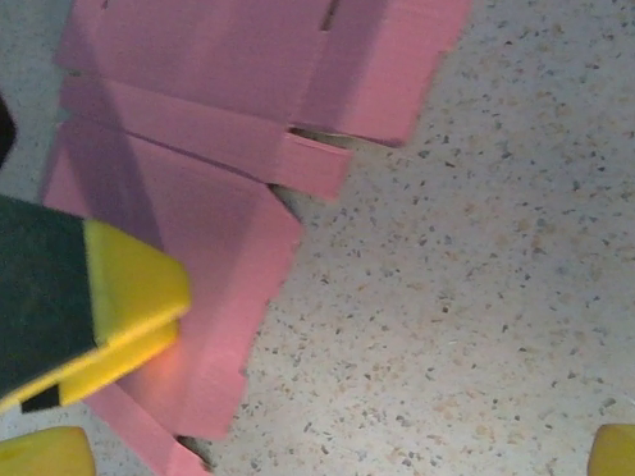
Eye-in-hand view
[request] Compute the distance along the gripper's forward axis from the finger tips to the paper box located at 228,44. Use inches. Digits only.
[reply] 8.7
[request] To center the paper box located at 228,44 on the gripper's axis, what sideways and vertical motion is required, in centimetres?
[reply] 5.7 left, 6.1 up
